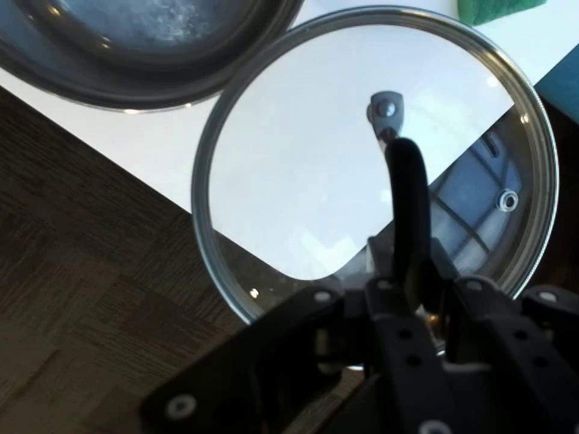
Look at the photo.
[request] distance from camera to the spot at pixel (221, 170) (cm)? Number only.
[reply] 21
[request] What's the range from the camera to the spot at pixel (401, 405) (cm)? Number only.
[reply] 7
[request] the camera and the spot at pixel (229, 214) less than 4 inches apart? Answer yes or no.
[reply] No.
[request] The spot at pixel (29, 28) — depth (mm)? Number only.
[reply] 252
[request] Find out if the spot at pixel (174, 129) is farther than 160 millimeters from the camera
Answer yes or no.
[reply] Yes.
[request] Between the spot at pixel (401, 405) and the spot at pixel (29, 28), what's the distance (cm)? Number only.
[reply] 28
